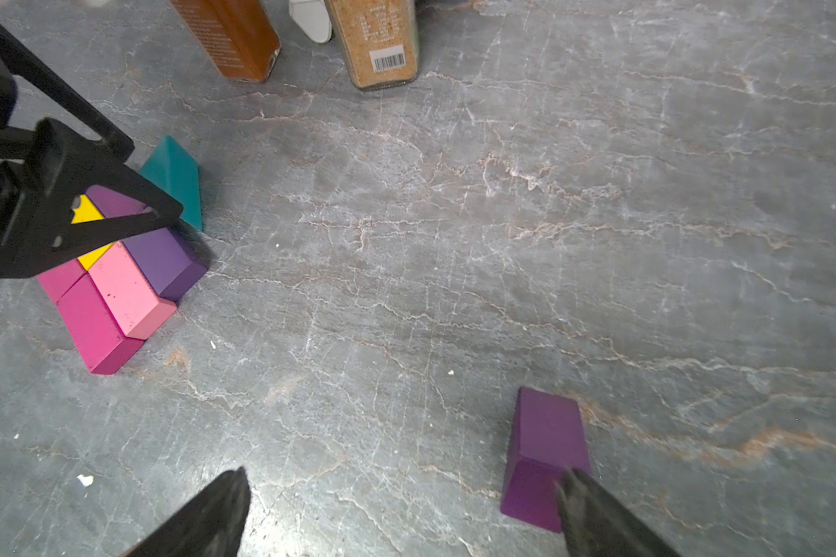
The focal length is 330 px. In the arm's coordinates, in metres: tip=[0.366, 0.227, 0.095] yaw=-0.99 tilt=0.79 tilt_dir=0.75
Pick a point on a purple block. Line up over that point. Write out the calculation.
Purple block: pixel (547, 443)
Spot straight below the gripper: (431, 453)
Offset right in the image ~ 0.054 m
Offset up in the image ~ 0.008 m
Image right, in the arm's axes = (cos(yaw), sin(yaw)) = (cos(-0.99), sin(-0.99)) = (0.549, -0.836)
Image up, in the arm's axes = (-sin(yaw), cos(yaw)) = (0.836, 0.549)
Move = offset right * image right + offset up * image up = 0.054 * (0.549, -0.836) + 0.008 * (0.836, 0.549) = (0.036, -0.041) m
New position = tip + move = (0.366, 0.227) + (0.036, -0.041) = (0.402, 0.186) m
Distance to move = sqrt(0.036**2 + (-0.041)**2) = 0.055 m
Lined up before moving (within 0.02 m)? 0.055 >= 0.02, so no
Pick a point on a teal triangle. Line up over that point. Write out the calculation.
Teal triangle: pixel (170, 168)
Spot straight below the gripper: (431, 453)
Offset right in the image ~ -0.166 m
Offset up in the image ~ 0.162 m
Image right, in the arm's axes = (cos(yaw), sin(yaw)) = (cos(-0.99), sin(-0.99)) = (0.549, -0.836)
Image up, in the arm's axes = (-sin(yaw), cos(yaw)) = (0.836, 0.549)
Move = offset right * image right + offset up * image up = -0.166 * (0.549, -0.836) + 0.162 * (0.836, 0.549) = (0.044, 0.228) m
New position = tip + move = (0.366, 0.227) + (0.044, 0.228) = (0.410, 0.455) m
Distance to move = sqrt(0.044**2 + 0.228**2) = 0.232 m
Lined up before moving (within 0.02 m)? 0.232 >= 0.02, so no
